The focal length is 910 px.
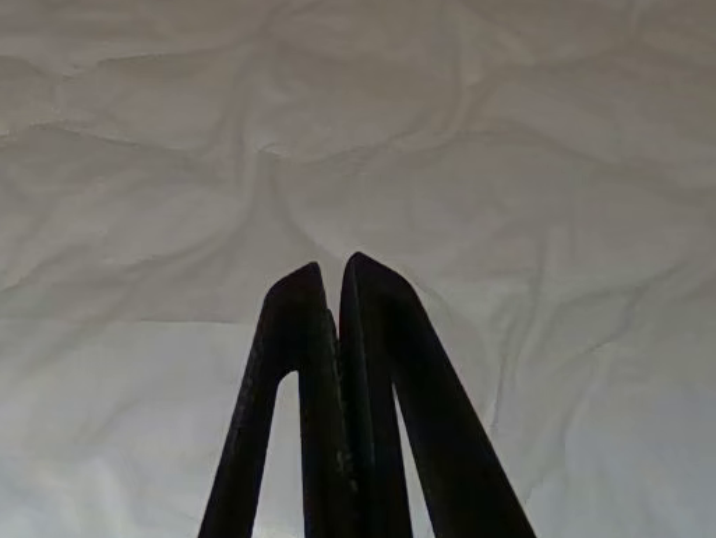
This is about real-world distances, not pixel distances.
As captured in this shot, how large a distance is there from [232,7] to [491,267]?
15.12 inches

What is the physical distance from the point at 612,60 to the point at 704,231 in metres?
0.215

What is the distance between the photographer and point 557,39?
0.756m

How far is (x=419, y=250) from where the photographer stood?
1.757ft

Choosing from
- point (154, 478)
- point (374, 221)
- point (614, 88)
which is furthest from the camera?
point (614, 88)

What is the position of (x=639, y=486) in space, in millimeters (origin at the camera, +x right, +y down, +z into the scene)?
(130, 102, 432)

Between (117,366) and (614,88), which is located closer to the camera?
(117,366)

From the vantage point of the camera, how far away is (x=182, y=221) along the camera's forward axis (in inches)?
21.41

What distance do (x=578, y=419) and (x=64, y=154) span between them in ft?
1.212

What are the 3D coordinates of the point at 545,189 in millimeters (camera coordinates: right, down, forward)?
(116, -49, 591)

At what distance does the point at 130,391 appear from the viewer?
0.438 meters

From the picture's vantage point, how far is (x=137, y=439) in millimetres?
420

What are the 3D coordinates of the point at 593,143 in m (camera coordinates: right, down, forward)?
(0.156, -0.083, 0.638)

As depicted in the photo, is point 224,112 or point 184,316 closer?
point 184,316

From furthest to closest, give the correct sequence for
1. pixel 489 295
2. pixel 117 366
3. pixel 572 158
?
pixel 572 158 > pixel 489 295 > pixel 117 366

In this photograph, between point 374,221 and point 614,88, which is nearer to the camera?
point 374,221

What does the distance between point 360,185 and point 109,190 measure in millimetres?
160

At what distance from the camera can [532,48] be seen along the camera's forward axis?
0.742 m

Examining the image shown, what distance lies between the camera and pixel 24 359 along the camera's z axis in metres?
0.450

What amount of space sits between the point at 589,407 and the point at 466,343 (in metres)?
0.068

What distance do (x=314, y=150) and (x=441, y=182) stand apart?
88mm

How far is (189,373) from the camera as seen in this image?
446 mm

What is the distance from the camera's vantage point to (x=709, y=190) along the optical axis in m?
0.600
